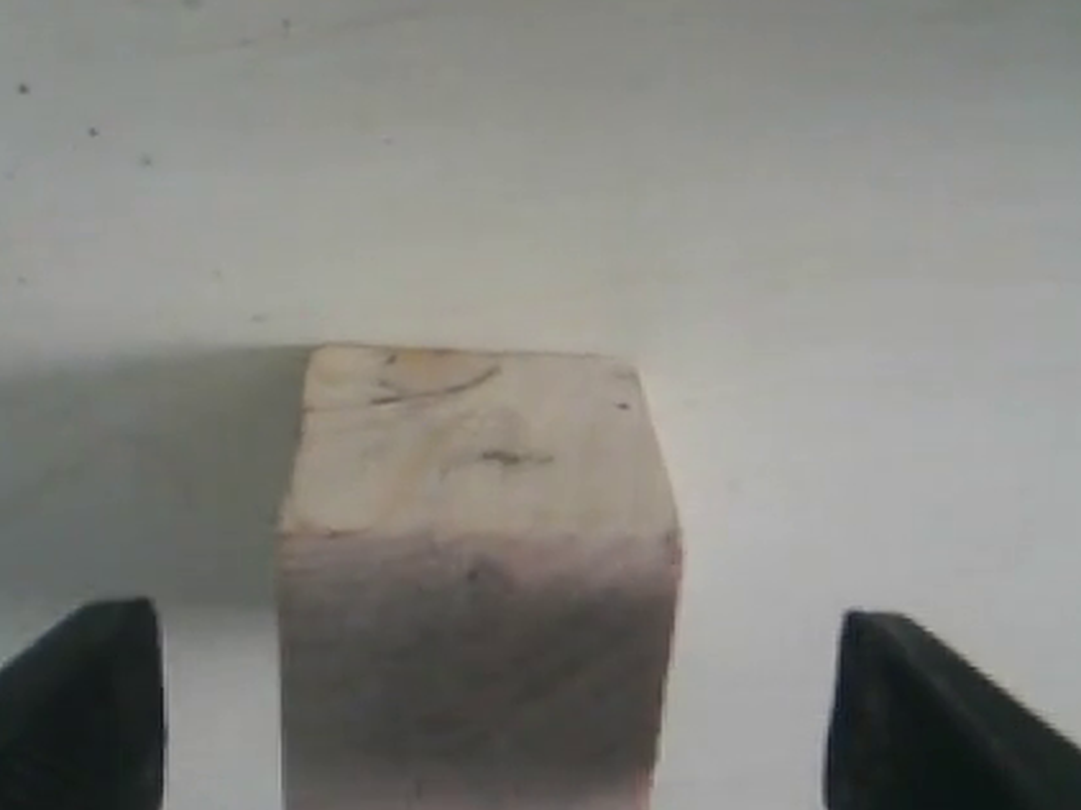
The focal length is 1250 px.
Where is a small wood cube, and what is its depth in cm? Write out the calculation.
Pixel: (479, 581)
Edge pixels: (280, 590), (676, 601)
Span in pixels = √((676 − 280)² + (601 − 590)²) = 396 px
Physical span ≈ 3.7 cm
Distance from the camera = focal length × physical span / span in pixels = 1250 × 3.7 / 396 = 11.7 cm
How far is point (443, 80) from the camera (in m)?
0.138
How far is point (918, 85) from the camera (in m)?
0.142
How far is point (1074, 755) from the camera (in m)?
0.091
